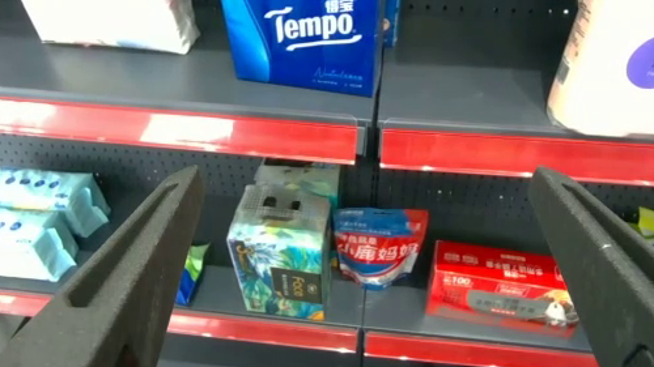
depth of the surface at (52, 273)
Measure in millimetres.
The depth is 750 millimetres.
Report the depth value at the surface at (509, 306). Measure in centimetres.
Roughly 65.4 centimetres.
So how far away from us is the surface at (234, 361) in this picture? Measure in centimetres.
102.8 centimetres.
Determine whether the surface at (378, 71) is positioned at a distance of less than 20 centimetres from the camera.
no
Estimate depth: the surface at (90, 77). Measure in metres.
Estimated at 0.497 metres.
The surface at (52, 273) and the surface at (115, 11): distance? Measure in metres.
About 0.484 metres apart.
